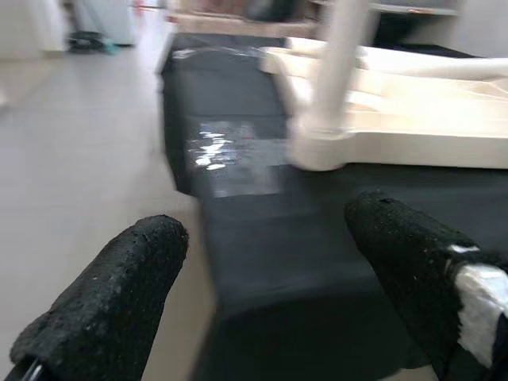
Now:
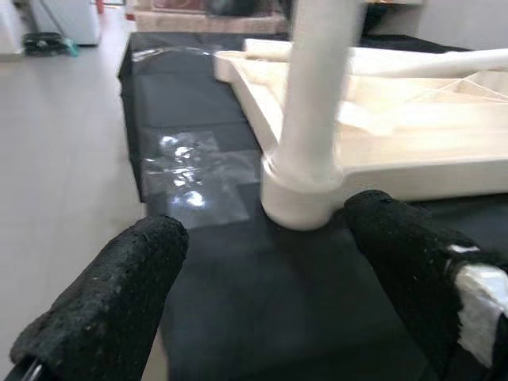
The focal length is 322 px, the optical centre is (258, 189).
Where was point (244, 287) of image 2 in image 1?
[274, 241]
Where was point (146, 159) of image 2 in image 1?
[189, 141]
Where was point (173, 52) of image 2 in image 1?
[212, 52]
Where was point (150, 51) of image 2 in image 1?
[192, 51]
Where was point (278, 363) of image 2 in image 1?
[300, 296]
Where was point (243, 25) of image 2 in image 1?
[278, 30]
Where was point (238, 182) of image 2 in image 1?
[270, 163]
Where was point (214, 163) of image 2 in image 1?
[250, 147]
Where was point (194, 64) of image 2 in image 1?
[232, 64]
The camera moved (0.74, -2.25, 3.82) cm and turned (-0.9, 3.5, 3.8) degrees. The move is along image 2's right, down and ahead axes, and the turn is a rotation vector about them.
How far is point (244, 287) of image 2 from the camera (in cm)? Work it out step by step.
In image 1: (274, 241)
Lens distortion: small
Corrected for the turn = (274, 241) rotated by (0.9, -3.5, -3.8) degrees = (258, 235)
Disparity in y = 235 - 287 = -52 px
Pixels from centre = 235 - 189 = 46 px
Depth = (focal length * move down - pixels from centre * move ahead) / disparity = (322 * (-2.25) - 46 * 3.82) / (-52) = (-724.5 - 175.72) / (-52) = -900.22 / (-52) = 17.3 cm
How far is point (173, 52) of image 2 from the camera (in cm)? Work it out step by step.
In image 1: (212, 52)
Lens distortion: small
Corrected for the turn = (212, 52) rotated by (0.9, -3.5, -3.8) degrees = (182, 48)
Disparity in x = 182 - 173 = 9 px, too small to triangulate
Estimated depth ~ 57.2 cm
